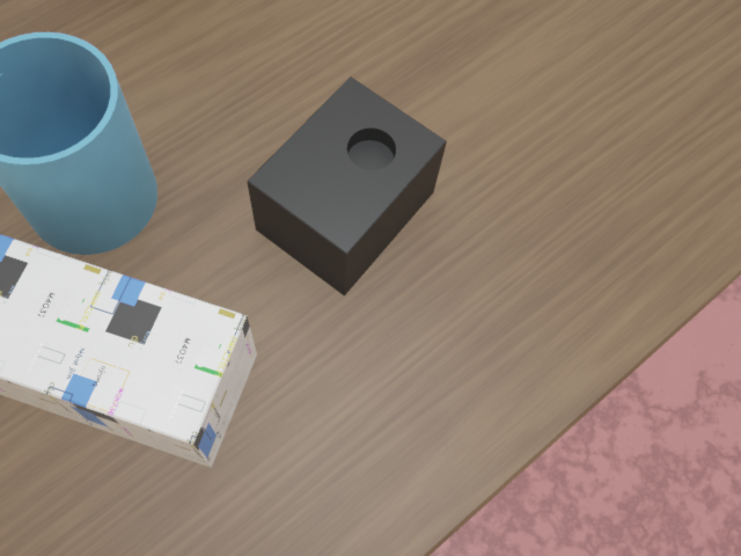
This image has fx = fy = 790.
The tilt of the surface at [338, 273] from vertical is 0 degrees.
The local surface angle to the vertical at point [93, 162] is 0 degrees.
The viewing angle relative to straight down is 23 degrees.
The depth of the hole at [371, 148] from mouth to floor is 1 cm.
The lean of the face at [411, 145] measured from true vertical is 90 degrees.
